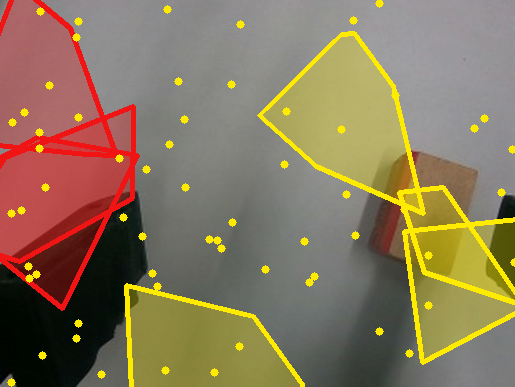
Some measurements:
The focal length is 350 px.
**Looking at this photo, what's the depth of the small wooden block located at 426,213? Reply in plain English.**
In this image, the depth of the small wooden block located at 426,213 is roughly 10.6 cm.

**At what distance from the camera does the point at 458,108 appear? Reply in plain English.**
The distance between the lens and the point at 458,108 is 12.2 cm.

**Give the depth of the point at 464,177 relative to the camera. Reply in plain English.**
From the lens, the point at 464,177 is about 10.4 cm away.

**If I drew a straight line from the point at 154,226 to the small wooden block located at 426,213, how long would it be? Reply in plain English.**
Measured point to point, the point at 154,226 and the small wooden block located at 426,213 are 9.4 cm apart.

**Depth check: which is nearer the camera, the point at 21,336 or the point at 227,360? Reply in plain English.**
Depth-wise, of the point at 21,336 and the point at 227,360, the nearer is the point at 21,336.

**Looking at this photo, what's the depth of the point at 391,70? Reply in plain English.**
The camera's distance to the point at 391,70 comes out to 12.7 cm.

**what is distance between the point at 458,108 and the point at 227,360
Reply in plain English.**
In the real scene, the point at 458,108 and the point at 227,360 are separated by 12.2 cm, point to point.

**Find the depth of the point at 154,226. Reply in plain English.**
Relative to the camera, the point at 154,226 sits at a depth of 13.1 cm.

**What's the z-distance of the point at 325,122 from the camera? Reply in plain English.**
The point at 325,122 has a depth from the camera of 12.8 cm.

